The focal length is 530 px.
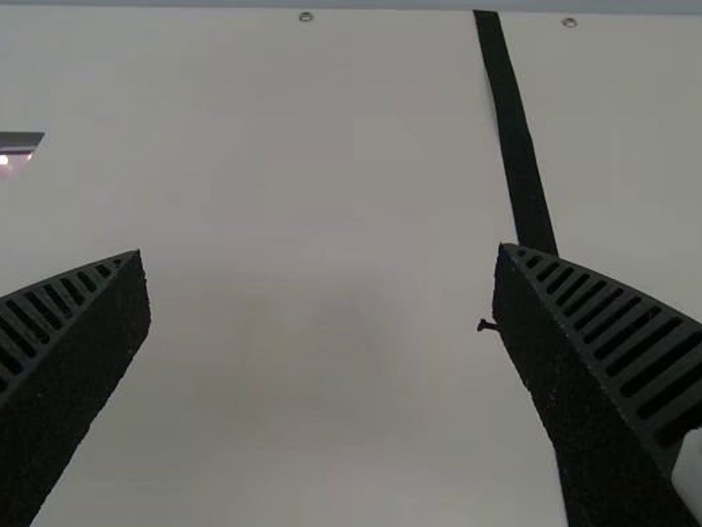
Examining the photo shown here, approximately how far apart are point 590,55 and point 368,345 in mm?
357

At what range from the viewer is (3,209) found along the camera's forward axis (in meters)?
0.370

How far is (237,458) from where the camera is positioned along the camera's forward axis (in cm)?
26.5

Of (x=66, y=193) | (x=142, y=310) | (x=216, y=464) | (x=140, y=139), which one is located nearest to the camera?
(x=142, y=310)

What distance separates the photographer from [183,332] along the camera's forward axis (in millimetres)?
309

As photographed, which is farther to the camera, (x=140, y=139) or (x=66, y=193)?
(x=140, y=139)

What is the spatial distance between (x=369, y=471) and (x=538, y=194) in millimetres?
224

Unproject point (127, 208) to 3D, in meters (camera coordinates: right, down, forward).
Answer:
(-0.156, -0.039, 0.370)

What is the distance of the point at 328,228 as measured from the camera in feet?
1.167

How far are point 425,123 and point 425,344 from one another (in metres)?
0.199

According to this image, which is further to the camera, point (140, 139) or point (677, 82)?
point (677, 82)

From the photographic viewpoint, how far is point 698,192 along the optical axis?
14.67 inches

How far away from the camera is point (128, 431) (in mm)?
273

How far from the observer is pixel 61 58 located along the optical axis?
48.5 cm

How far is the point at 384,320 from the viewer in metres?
0.313

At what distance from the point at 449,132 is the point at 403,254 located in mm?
128

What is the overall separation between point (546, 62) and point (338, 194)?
24.3 centimetres

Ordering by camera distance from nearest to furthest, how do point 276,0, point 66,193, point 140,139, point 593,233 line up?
point 593,233, point 66,193, point 140,139, point 276,0

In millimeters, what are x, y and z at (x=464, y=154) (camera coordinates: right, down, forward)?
(85, -82, 399)

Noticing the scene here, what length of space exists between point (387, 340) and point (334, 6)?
16.63 inches

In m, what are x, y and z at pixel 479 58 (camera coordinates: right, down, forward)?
(0.116, -0.185, 0.476)

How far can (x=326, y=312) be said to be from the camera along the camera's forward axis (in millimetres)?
316
